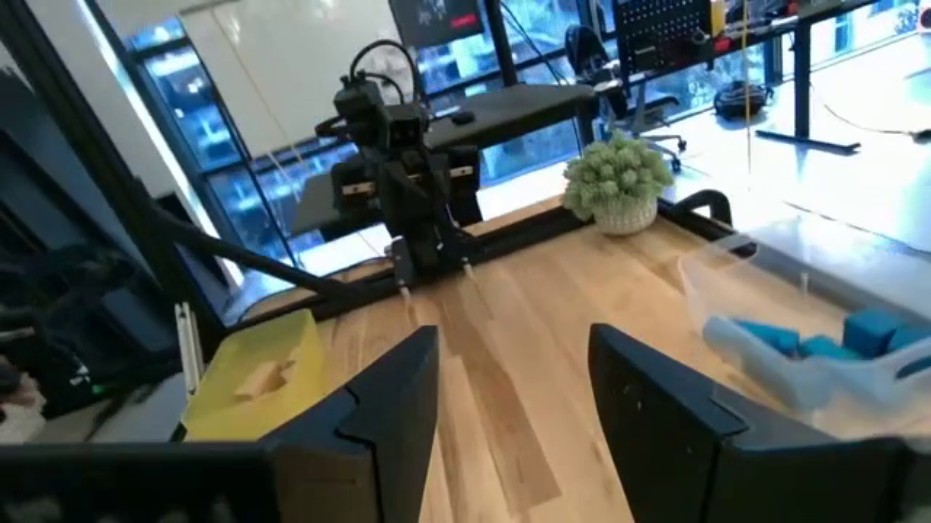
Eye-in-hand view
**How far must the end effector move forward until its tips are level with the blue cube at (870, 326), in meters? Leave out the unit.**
0.245

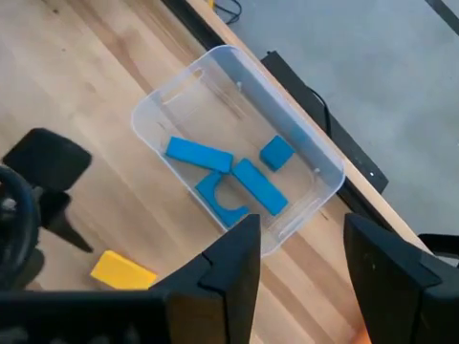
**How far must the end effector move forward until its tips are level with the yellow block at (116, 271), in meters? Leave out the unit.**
0.179

